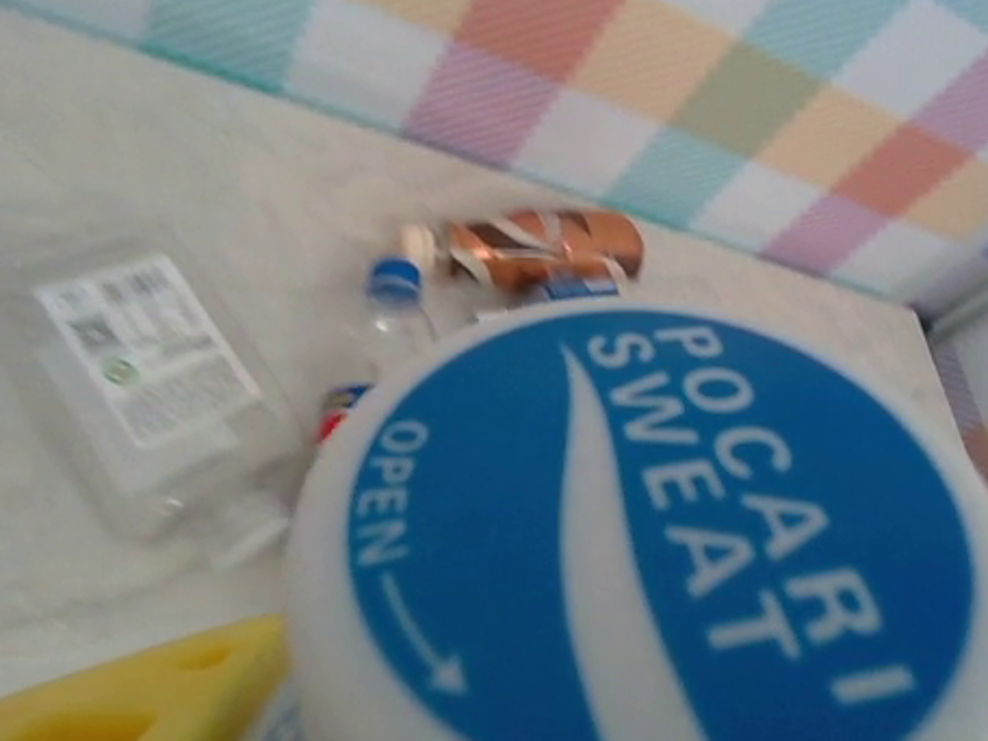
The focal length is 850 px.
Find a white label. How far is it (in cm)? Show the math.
Pixel: (137, 326)
Opposite edges: (99, 270), (202, 426)
Apparent size = sqrt((202 - 99)^2 + (426 - 270)^2) = 187 px
Physical size ≈ 8.5 cm
Depth = focal length * physical size / apparent size = 850 * 8.5 / 187 = 38.6 cm
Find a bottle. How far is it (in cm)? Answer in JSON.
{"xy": [391, 330], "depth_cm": 49.7}
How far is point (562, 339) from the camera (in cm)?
8.4
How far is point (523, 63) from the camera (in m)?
0.584
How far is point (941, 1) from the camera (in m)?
0.578
